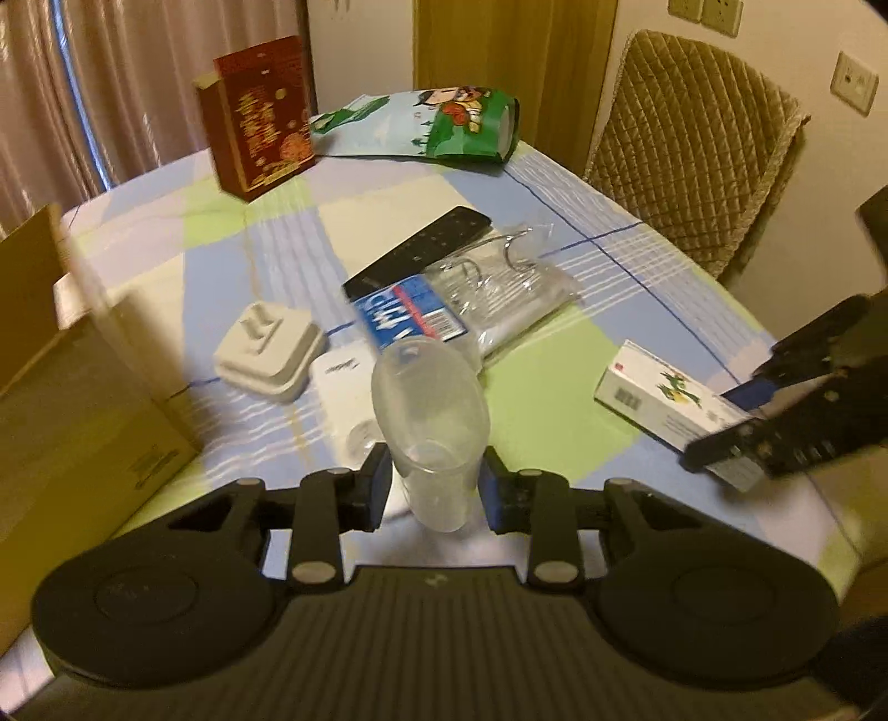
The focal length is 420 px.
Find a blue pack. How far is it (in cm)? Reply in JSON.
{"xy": [408, 319], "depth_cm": 24.4}
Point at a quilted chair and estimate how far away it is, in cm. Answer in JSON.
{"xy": [694, 145], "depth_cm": 61.9}
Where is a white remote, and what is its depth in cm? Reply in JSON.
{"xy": [347, 405], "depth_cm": 24.1}
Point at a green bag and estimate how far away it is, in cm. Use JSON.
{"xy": [444, 125], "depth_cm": 42.8}
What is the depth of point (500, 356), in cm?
28.1
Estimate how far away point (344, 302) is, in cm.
31.1
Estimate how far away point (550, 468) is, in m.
0.229
